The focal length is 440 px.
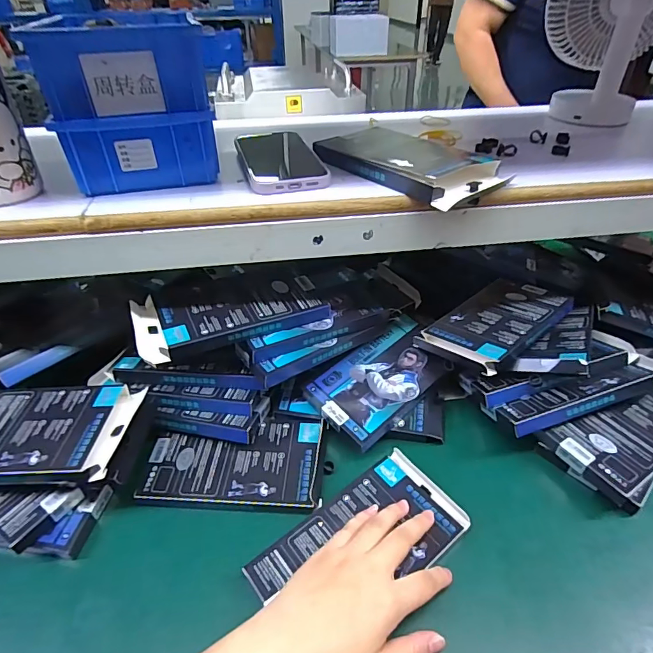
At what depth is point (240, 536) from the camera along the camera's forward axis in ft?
1.24

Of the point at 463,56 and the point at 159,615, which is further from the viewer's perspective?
the point at 463,56

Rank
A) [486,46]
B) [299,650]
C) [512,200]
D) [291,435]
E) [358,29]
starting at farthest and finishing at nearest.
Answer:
[358,29] → [486,46] → [291,435] → [512,200] → [299,650]

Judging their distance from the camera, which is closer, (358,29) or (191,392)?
(191,392)

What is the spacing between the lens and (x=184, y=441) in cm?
44.6

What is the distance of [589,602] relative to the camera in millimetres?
343

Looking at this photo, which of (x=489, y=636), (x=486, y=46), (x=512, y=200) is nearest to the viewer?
(x=489, y=636)

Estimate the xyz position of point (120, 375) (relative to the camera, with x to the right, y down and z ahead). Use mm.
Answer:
(-220, 52, 465)

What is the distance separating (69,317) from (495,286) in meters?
0.54

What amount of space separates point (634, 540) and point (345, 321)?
12.82 inches

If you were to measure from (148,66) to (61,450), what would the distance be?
1.052ft

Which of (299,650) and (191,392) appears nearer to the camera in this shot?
(299,650)

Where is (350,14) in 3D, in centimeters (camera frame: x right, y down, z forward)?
(13.4, -174.3, 243.5)

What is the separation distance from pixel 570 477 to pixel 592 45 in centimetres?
52.3

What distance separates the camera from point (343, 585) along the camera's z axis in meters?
0.31

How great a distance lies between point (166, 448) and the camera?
0.44m

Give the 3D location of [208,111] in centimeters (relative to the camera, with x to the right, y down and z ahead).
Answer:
(-10.2, -18.5, 37.6)

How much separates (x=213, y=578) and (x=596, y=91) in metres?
0.69

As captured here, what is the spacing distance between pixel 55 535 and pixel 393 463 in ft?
1.00

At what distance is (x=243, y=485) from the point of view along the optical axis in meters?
0.41

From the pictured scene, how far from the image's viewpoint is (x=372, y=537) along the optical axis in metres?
0.35

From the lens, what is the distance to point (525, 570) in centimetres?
36.5

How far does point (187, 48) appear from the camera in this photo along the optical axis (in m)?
0.34
